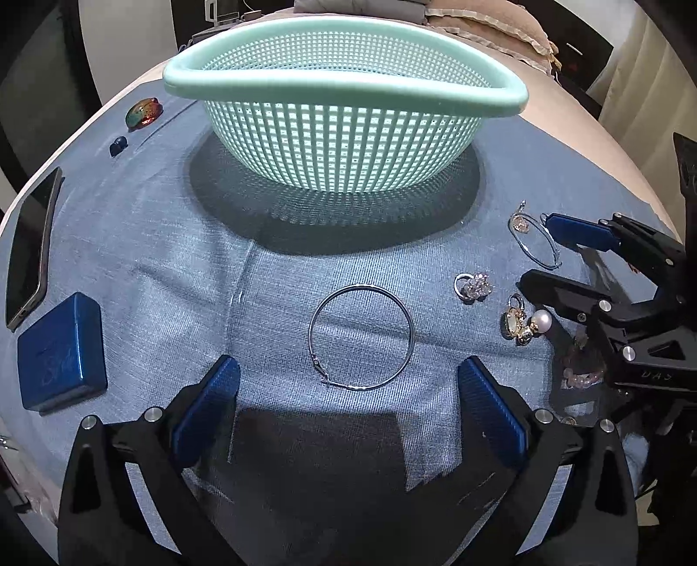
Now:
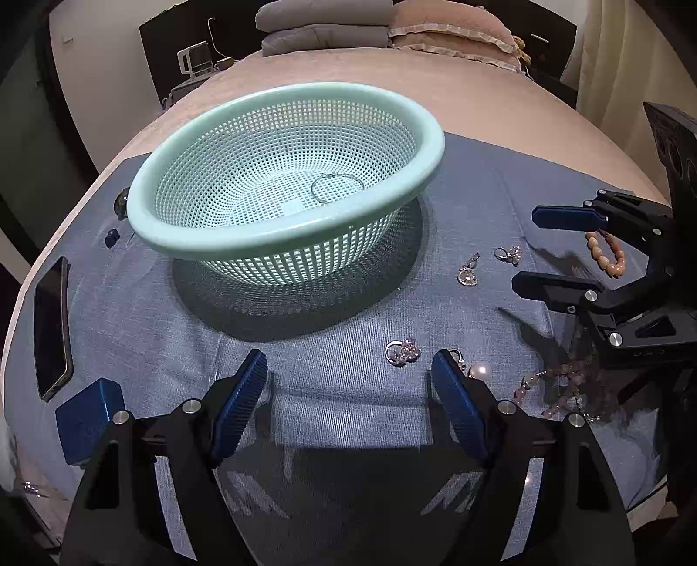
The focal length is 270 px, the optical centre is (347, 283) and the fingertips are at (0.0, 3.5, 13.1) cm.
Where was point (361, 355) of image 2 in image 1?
[428, 284]
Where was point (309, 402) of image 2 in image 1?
[364, 337]
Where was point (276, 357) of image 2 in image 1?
[325, 276]
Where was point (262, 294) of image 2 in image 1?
[309, 201]
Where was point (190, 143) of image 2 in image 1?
[243, 43]
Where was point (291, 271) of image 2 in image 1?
[352, 165]
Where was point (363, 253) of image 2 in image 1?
[428, 175]
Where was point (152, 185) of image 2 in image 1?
[201, 59]
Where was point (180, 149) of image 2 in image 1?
[232, 45]
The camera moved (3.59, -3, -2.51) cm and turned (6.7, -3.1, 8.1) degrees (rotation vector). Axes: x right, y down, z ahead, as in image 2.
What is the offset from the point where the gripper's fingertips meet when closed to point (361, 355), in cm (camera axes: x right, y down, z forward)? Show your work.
In image 1: (428, 284)
Lens distortion: small
Without the rotation = (428, 284) rotated by (-6.7, 3.1, -8.1) degrees = (446, 303)
Parallax in x = 446 - 361 = 85 px
Pixels from centre = 446 - 347 = 99 px
Depth = (focal length * move right - pixels from centre * move ahead) / parallax = (270 * 3.59 - 99 * (-2.51)) / 85 = (969.3 - (-248.49)) / 85 = 1217.79 / 85 = 14.3 cm
Right of the camera = (x - centre x) * depth / focal length = (361 - 347) * 14.3 / 270 = 0.7 cm
Down from the camera = (y - centre y) * depth / focal length = (355 - 283) * 14.3 / 270 = 3.8 cm
Offset = (right, down, depth) - fingertips = (0.7, 3.8, 14.3) - (0.0, 3.5, 13.1) = (0.7, 0.3, 1.2) cm
Would the fingertips close on that exact spot? maybe
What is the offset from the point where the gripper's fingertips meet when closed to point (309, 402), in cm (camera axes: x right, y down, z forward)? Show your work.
In image 1: (364, 337)
Lens distortion: small
Without the rotation = (364, 337) rotated by (-6.7, 3.1, -8.1) degrees = (389, 367)
Parallax in x = 389 - 309 = 80 px
Pixels from centre = 389 - 347 = 42 px
Depth = (focal length * move right - pixels from centre * move ahead) / parallax = (270 * 3.59 - 42 * (-2.51)) / 80 = (969.3 - (-105.42)) / 80 = 1074.72 / 80 = 13.4 cm
Right of the camera ≈ -2.0 cm
Down from the camera ≈ 6.4 cm
Offset = (right, down, depth) - fingertips = (-2.0, 6.4, 13.4) - (0.0, 3.5, 13.1) = (-2.0, 2.9, 0.3) cm
Would the fingertips close on that exact spot? no
